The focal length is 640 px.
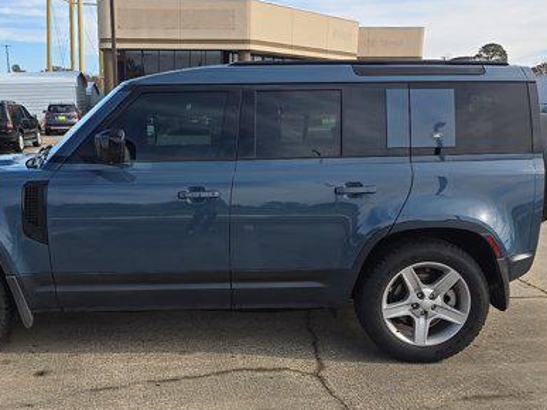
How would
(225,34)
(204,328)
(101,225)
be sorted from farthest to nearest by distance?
1. (225,34)
2. (204,328)
3. (101,225)

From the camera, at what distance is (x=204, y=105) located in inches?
165

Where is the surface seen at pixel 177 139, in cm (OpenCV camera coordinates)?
(-63, -43, 417)

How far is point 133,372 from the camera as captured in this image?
13.3ft

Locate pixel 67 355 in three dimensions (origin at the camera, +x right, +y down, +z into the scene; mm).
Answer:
(-1438, 1049, 4281)

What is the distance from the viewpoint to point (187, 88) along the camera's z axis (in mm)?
4195

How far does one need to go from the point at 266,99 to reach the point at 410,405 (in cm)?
209

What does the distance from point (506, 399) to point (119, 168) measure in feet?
9.08

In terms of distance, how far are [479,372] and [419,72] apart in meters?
2.02

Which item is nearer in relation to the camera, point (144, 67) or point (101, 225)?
point (101, 225)

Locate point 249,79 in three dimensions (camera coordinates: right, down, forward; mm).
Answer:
(-163, -813, 4234)

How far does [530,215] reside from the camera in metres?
4.42

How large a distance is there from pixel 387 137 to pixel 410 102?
0.28 meters

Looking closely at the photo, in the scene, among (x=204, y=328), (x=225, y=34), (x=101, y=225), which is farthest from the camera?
(x=225, y=34)

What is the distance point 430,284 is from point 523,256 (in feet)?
2.10

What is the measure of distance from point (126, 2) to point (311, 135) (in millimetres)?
39666

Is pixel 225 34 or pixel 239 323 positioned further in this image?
pixel 225 34

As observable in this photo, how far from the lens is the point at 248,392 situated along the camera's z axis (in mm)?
3838

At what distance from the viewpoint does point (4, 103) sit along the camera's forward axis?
2129cm

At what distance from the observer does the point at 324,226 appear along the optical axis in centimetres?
419

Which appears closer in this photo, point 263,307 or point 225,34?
point 263,307

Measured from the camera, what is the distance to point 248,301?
4253 mm

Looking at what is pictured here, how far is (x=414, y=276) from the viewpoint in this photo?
4.37 metres
